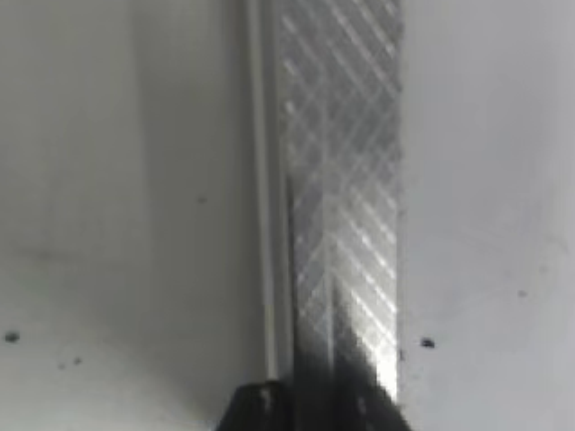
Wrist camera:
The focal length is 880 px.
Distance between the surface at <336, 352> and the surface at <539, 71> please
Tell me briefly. Looks like 45 millimetres.
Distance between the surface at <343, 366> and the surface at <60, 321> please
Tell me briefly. Looks like 37 millimetres.
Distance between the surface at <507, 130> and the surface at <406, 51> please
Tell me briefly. Looks like 18 millimetres.
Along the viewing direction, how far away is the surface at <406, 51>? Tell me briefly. 110 millimetres, roughly.
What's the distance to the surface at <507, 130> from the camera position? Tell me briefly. 116 millimetres from the camera.
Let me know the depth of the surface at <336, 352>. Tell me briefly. 115 millimetres or so.
